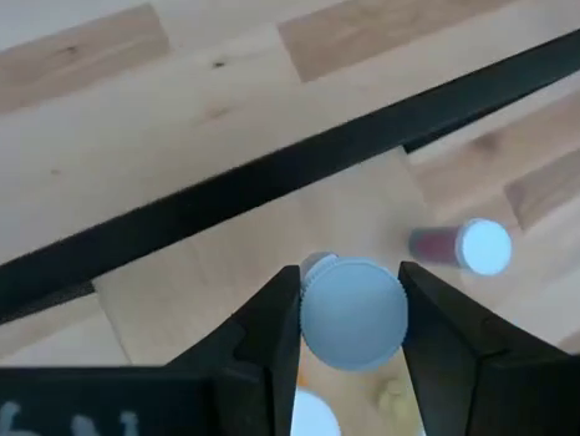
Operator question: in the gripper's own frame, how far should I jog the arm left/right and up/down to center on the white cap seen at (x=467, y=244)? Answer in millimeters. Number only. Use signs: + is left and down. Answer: (-68, 27)
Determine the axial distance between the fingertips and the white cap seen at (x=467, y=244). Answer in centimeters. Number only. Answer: 8.1
